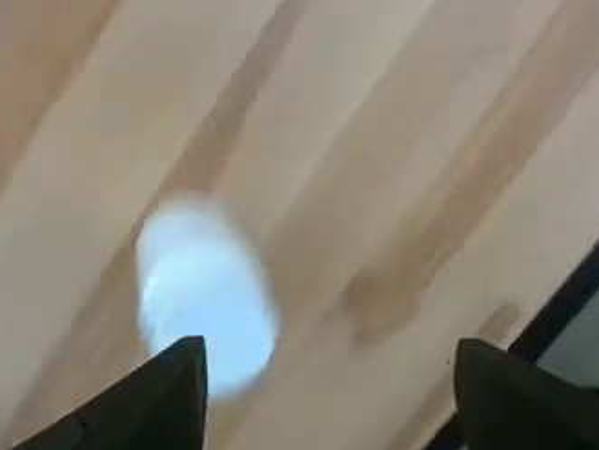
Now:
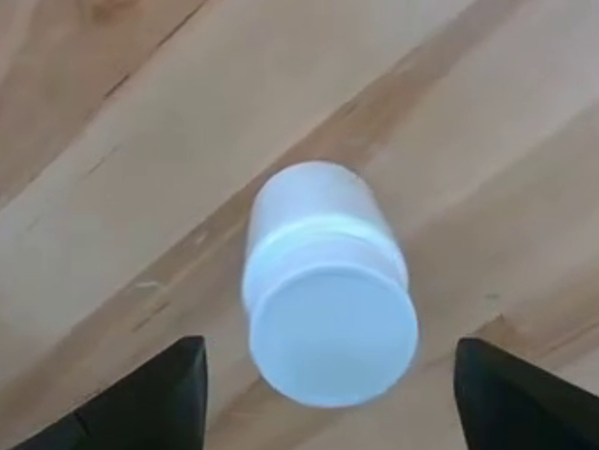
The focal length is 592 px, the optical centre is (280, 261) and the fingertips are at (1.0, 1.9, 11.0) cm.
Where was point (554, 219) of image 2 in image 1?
[373, 185]
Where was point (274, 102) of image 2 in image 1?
[127, 164]
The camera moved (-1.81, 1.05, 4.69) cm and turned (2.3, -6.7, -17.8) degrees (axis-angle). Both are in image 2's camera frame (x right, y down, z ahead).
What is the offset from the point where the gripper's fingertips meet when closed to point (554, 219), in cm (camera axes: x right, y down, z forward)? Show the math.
Same point in image 1: (373, 185)
Lens distortion: small
Without the rotation = (373, 185) rotated by (-2.3, 6.7, 17.8) degrees = (460, 251)
Disparity in x = 460 - 554 = -94 px
Pixels from centre = 460 - 280 = 180 px
Depth = (focal length * move right - pixels from centre * move ahead) / disparity = (592 * (-1.81) - 180 * 4.69) / (-94) = (-1071.52 - 844.2) / (-94) = -1915.72 / (-94) = 20.4 cm
Right of the camera = (x - centre x) * depth / focal length = (554 - 280) * 20.4 / 592 = 9.4 cm
Down from the camera = (y - centre y) * depth / focal length = (219 - 261) * 20.4 / 592 = -1.4 cm
Offset = (right, down, depth) - fingertips = (9.4, -1.4, 20.4) - (1.0, 1.9, 11.0) = (8.4, -3.3, 9.4) cm
Between the fingers? no
